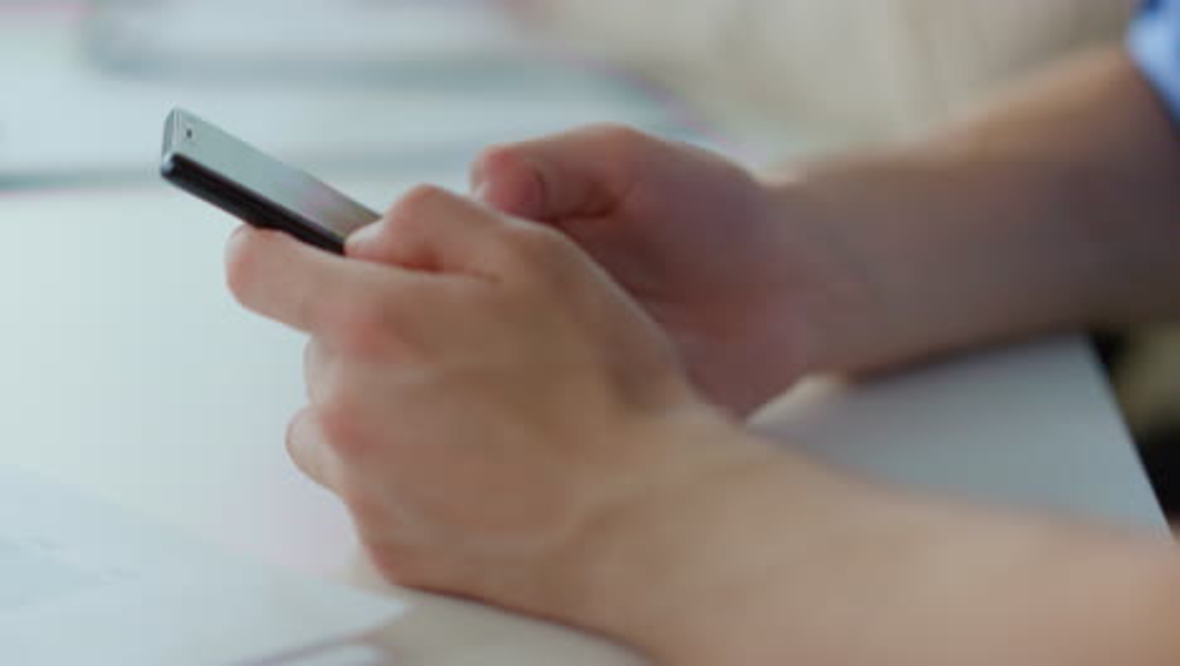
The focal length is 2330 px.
distance from camera to the black smartphone located at (255, 185):
64 cm.
distance from camera to pixel (820, 187):
80 cm.
distance from camera to pixel (71, 218):
86 cm.
distance from camera to pixel (641, 571):
61 cm.
